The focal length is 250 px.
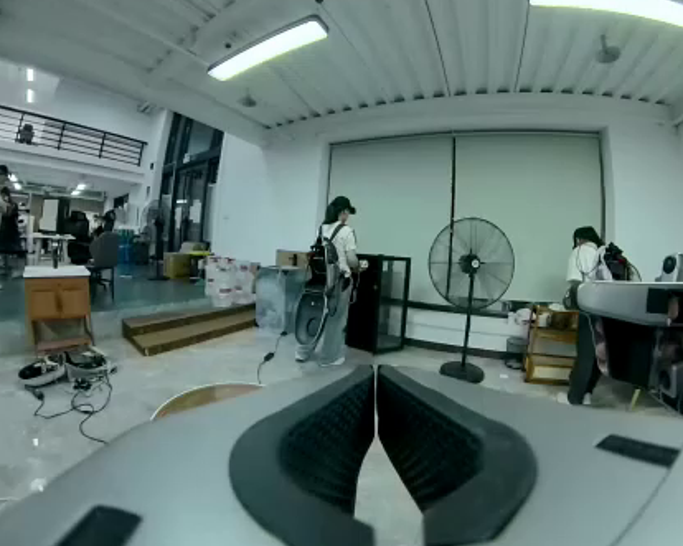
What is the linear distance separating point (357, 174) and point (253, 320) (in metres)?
2.44

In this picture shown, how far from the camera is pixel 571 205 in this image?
202.4 cm

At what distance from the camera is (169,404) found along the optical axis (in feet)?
3.19

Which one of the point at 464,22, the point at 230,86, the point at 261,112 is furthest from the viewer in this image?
the point at 261,112

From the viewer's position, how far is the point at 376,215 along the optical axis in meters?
3.16

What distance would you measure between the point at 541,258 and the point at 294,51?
3342mm

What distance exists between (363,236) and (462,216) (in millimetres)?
1287

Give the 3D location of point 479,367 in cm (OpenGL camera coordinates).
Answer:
(135.9, -98.7, -226.5)

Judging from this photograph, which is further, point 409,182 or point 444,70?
point 409,182

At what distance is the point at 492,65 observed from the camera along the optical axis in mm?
1590

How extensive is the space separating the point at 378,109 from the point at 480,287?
244.7 cm

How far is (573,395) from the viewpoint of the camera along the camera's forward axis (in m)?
1.35

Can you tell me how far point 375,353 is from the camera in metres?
2.64

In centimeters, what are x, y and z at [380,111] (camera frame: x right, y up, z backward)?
(45.5, 202.4, -271.8)

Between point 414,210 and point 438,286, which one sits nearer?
point 438,286

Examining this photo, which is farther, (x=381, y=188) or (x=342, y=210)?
(x=381, y=188)

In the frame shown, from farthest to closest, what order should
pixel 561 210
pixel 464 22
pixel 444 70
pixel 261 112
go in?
pixel 261 112 > pixel 561 210 > pixel 444 70 > pixel 464 22

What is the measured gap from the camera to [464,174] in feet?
8.45

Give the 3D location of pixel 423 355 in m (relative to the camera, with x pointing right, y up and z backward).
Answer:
(0.872, -0.919, -2.617)

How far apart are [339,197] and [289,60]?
1.49 metres

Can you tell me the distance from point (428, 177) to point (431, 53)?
1419mm

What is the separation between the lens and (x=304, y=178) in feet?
11.39

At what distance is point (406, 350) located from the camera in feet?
9.03
